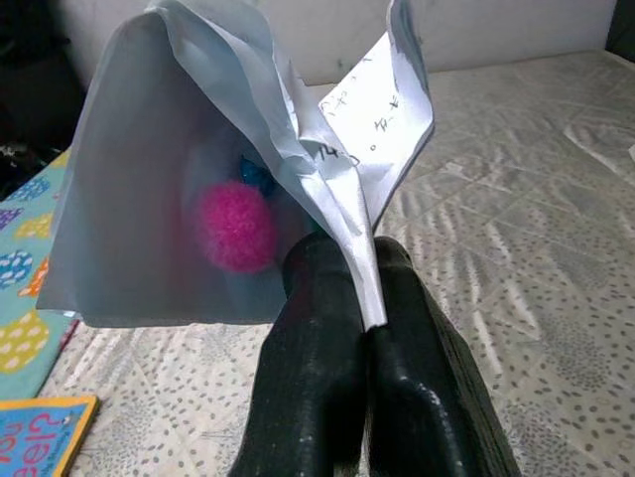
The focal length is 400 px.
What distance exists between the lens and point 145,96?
3.33 inches

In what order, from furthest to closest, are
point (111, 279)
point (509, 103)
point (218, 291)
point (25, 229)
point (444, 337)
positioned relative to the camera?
point (509, 103), point (25, 229), point (218, 291), point (111, 279), point (444, 337)

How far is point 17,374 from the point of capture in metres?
0.567

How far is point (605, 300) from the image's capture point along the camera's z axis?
0.515 meters

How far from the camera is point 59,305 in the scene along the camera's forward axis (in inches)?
2.95

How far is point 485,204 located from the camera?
71.8cm

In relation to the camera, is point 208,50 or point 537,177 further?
point 537,177

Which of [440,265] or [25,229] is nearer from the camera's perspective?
[440,265]

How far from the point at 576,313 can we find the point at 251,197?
1.784 feet

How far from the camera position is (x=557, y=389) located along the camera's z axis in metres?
0.434

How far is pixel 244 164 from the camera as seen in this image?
0.103 meters

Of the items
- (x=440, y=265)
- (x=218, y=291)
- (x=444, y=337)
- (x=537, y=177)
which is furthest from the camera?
(x=537, y=177)

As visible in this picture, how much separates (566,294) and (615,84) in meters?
0.809

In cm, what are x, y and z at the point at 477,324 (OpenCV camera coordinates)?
(20.7, 11.4, 51.4)

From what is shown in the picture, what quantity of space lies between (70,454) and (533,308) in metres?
0.581

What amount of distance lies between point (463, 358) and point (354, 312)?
0.063ft

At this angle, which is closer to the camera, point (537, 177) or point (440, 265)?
point (440, 265)

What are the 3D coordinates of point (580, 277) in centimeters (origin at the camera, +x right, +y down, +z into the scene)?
(36.4, 5.8, 55.1)

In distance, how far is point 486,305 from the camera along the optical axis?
53.7 centimetres

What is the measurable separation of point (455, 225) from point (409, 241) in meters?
0.089

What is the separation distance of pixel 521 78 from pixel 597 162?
50.3cm

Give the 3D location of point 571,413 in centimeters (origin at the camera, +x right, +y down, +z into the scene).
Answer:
(26.2, 18.2, 41.1)

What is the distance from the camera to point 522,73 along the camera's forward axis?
1.191 m
